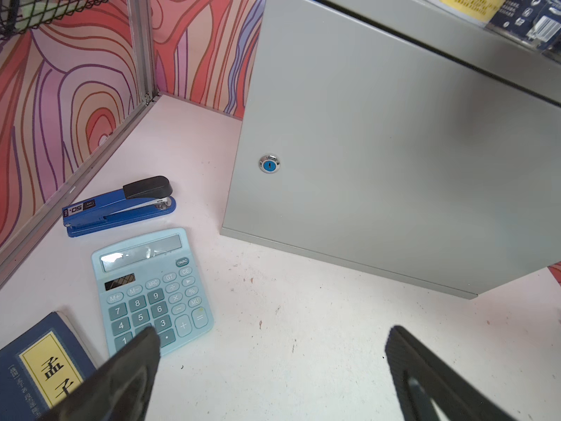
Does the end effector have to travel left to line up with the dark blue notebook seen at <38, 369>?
yes
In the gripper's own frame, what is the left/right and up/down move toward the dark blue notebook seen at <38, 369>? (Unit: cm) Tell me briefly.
Go 24.3 centimeters left and 16.3 centimeters down.
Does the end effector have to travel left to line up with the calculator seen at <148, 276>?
yes
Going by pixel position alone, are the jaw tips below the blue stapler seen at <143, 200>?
Yes.
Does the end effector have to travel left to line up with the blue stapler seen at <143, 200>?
yes
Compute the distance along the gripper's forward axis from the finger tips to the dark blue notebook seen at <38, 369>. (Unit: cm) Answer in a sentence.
Ignoring sideways offset, the dark blue notebook seen at <38, 369> is ahead of the fingertips along the gripper's pointing direction by 9.0 centimeters.
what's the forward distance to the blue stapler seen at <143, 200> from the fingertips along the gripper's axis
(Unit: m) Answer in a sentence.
Only counting the approach direction, the blue stapler seen at <143, 200> is forward of the fingertip plane by 0.272 meters.
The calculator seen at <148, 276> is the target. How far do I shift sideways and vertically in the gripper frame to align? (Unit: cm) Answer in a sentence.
It's 16.5 centimeters left and 13.3 centimeters down in the gripper's frame.
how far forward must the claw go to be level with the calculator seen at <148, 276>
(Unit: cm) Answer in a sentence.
The along-axis distance from the fingertips to the calculator seen at <148, 276> works out to 18.4 centimeters.
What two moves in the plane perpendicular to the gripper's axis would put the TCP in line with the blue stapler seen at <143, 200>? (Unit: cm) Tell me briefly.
Move the gripper 19.8 centimeters left and 6.8 centimeters down.
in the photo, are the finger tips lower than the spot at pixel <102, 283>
Yes.
